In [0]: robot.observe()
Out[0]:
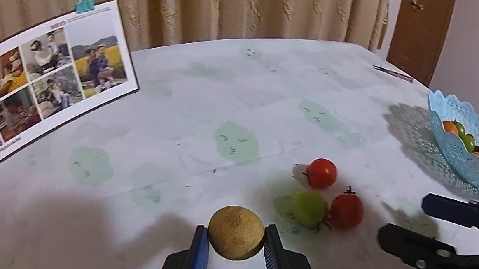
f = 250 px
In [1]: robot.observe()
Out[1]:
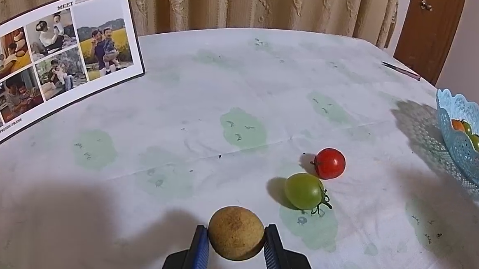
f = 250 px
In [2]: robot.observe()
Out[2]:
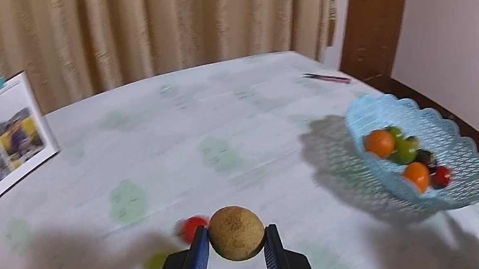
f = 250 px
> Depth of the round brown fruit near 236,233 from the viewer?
0.111 m
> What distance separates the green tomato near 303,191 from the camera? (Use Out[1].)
0.179 m
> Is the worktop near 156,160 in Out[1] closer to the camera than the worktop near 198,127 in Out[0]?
yep
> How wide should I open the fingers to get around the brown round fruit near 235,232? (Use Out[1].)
0.026 m
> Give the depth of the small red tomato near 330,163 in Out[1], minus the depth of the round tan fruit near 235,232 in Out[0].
0.092 m
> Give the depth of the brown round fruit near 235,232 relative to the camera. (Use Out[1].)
0.111 m
